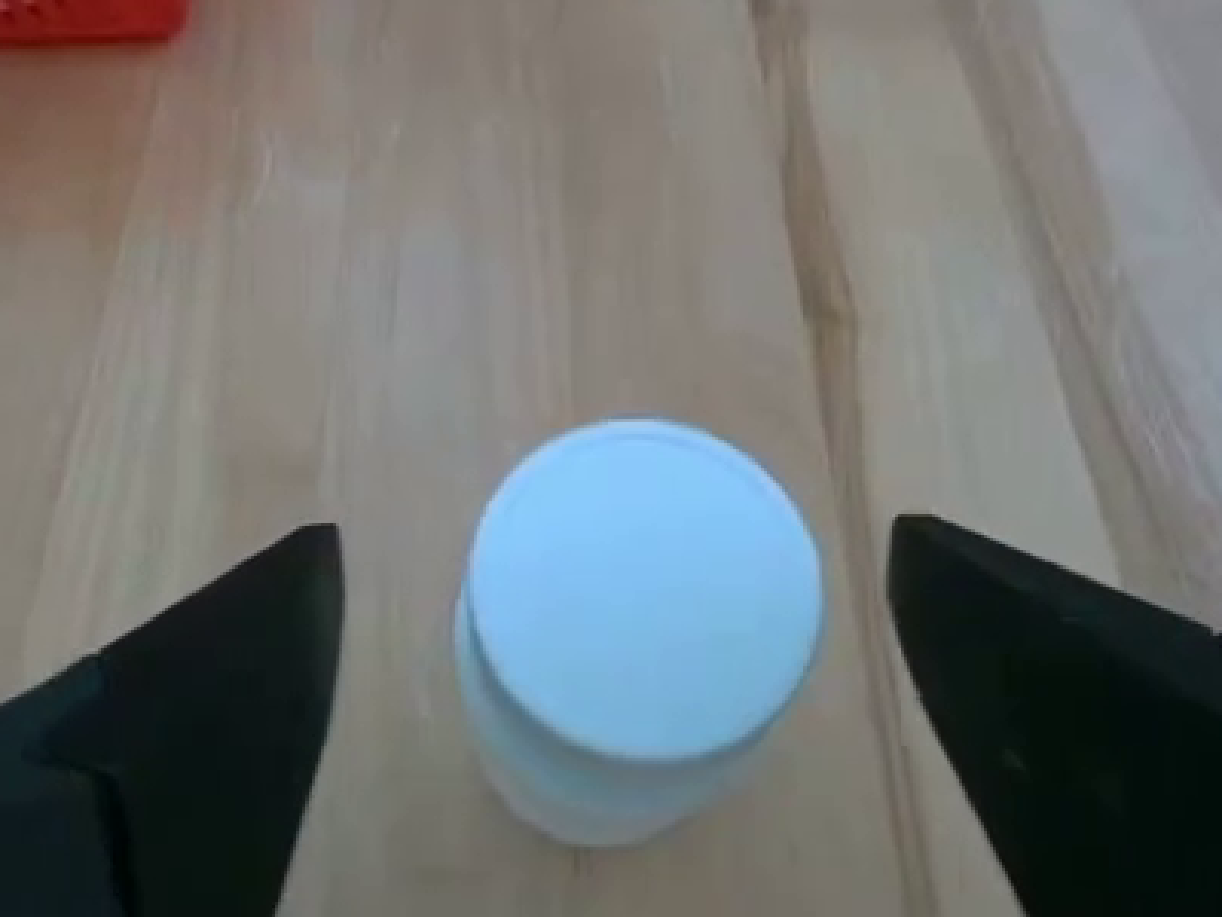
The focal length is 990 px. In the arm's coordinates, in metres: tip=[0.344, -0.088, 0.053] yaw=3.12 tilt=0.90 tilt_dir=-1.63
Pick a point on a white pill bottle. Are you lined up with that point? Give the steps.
White pill bottle: at (640, 618)
Spot straight below the gripper: (609, 549)
Gap right in the picture ~ 0.001 m
Gap up in the picture ~ -0.010 m
Picture right, in the arm's axes = (cos(yaw), sin(yaw)) = (cos(3.12), sin(3.12)) = (-1.000, 0.022)
Picture up, in the arm's axes = (-sin(yaw), cos(yaw)) = (-0.022, -1.000)
Move = gap right * picture right + gap up * picture up = 0.001 * (-1.000, 0.022) + (-0.010) * (-0.022, -1.000) = (-0.001, 0.010) m
Target = tip + move = (0.344, -0.088) + (-0.001, 0.010) = (0.343, -0.078) m
Distance to move = sqrt((-0.001)**2 + 0.010**2) = 0.010 m
Lined up (within 0.02 m)? 0.010 < 0.02, so yes
